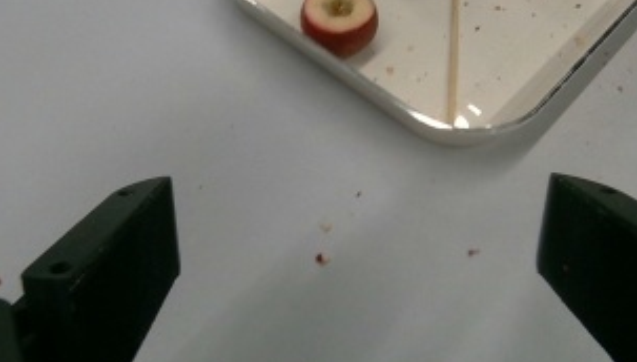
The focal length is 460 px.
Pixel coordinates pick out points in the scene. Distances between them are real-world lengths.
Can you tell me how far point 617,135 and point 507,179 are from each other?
0.153 feet

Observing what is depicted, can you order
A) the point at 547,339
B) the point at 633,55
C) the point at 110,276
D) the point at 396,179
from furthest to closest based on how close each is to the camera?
the point at 633,55, the point at 396,179, the point at 547,339, the point at 110,276

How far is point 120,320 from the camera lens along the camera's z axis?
0.241 ft

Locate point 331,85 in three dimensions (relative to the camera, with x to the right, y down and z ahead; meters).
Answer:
(0.005, -0.037, 0.178)

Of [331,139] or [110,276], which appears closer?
[110,276]

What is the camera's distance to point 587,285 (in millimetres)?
83

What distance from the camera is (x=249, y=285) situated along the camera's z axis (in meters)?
0.139

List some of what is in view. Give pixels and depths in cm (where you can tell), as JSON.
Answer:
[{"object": "fruits", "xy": [341, 19], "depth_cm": 16.7}, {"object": "tray", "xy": [497, 121]}, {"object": "skewer", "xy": [453, 38], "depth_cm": 18.4}]

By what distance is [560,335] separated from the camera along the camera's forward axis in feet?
0.430

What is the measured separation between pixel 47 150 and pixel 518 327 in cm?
16.9

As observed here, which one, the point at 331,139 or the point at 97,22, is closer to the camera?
the point at 331,139

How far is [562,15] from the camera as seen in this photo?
192 mm

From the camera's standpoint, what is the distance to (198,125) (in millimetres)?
169

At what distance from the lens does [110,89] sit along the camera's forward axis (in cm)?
17.8

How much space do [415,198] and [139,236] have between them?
9.7 centimetres

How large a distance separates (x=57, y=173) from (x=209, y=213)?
0.191ft

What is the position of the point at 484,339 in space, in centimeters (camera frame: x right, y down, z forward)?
(4.7, 4.5, 13.1)

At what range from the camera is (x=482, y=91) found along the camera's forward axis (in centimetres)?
17.2
